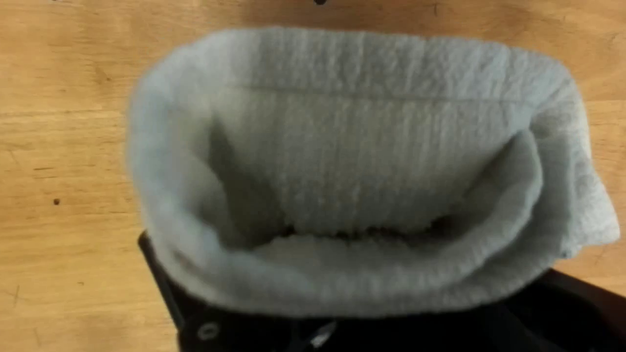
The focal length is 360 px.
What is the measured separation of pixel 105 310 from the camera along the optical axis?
0.28 m

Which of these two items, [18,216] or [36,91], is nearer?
[36,91]

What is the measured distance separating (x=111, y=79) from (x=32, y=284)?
0.17 m

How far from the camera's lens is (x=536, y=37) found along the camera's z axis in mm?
251

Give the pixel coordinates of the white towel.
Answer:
[366, 156]

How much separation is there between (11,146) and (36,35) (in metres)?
0.07

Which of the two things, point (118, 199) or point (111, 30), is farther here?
point (118, 199)

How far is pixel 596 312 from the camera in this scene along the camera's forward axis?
0.09 m

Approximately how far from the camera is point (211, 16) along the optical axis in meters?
0.23

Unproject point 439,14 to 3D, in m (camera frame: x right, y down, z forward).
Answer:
(0.083, -0.110, 0.240)

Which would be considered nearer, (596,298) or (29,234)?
(596,298)

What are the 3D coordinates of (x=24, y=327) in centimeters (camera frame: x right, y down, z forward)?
(-22.4, 11.5, 27.7)

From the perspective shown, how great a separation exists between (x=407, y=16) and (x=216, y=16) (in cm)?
12.4

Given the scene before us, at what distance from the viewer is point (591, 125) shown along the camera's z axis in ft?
0.90

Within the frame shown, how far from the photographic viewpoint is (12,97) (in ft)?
0.75

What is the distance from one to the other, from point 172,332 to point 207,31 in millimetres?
233

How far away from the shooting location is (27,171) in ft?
0.80

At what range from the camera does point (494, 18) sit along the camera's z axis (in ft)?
0.80
